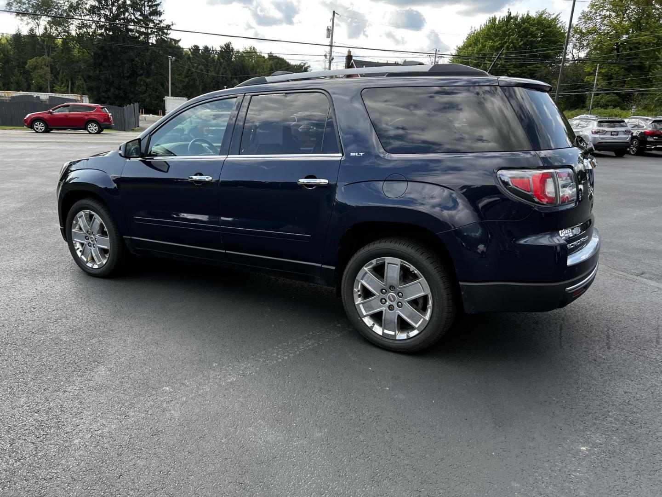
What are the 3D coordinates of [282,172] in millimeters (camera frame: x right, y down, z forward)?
(-362, -570, 3930)

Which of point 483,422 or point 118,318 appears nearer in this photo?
point 483,422

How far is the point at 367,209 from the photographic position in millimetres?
3533

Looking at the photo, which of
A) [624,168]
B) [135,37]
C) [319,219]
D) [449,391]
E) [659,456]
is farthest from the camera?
[135,37]

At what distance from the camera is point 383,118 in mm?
3643

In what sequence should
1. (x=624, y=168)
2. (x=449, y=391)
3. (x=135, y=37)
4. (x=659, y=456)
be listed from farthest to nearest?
1. (x=135, y=37)
2. (x=624, y=168)
3. (x=449, y=391)
4. (x=659, y=456)

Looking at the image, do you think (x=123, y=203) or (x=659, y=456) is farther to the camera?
(x=123, y=203)

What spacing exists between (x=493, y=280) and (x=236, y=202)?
2.09m

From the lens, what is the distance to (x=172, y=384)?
3217 millimetres

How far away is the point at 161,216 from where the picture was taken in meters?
4.66

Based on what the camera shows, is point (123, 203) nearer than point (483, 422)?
No

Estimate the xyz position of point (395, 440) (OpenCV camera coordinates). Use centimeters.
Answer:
(33, 99, 269)

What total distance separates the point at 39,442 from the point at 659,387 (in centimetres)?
356

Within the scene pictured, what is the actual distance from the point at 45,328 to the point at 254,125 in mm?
2244

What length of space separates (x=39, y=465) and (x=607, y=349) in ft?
11.9

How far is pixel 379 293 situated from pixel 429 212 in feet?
2.28

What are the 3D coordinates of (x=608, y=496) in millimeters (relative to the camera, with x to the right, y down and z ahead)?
(1215, 1083, 2281)

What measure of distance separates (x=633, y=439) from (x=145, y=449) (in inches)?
97.8

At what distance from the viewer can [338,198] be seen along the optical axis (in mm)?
3666

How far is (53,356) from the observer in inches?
139

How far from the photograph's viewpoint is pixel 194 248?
4.57 m

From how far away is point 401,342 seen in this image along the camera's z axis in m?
3.63

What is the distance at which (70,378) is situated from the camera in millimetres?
3246
